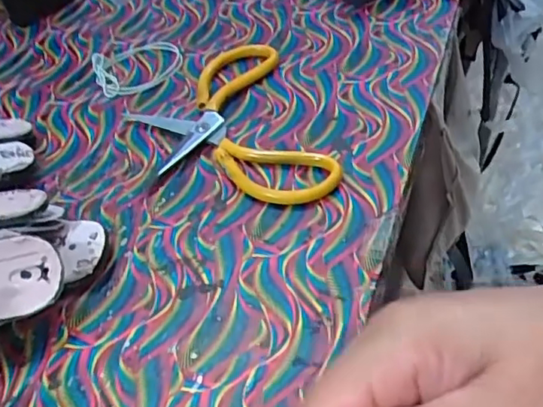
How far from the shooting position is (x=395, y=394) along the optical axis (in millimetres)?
169

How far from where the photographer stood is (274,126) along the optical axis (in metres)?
0.472

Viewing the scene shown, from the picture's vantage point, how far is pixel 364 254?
0.377 m

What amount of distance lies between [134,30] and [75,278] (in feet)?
1.053

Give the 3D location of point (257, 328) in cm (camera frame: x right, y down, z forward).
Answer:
(-0.8, 7.6, 34.7)

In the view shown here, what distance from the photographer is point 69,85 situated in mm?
536

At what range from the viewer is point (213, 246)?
1.290ft

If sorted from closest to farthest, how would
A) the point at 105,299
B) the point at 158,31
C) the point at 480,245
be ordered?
the point at 105,299, the point at 158,31, the point at 480,245

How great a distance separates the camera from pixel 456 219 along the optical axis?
0.642m

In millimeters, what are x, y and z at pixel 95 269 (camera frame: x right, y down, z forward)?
(-115, 44, 374)

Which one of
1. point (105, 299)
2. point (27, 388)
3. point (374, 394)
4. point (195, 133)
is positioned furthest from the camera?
point (195, 133)

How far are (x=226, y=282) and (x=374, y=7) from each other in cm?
34.4

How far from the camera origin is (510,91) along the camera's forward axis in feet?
3.102

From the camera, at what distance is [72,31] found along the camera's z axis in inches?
23.46

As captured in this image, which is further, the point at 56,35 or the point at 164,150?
the point at 56,35

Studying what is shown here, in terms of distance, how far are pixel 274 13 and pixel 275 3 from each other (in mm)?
24

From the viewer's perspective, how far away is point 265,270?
0.378m

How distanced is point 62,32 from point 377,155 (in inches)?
14.44

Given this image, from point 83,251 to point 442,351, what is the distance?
275 mm

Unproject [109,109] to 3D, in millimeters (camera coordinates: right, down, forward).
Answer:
(-143, -83, 504)

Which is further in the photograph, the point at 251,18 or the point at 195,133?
the point at 251,18

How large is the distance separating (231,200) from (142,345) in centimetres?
12.4

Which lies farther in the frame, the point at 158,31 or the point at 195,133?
the point at 158,31
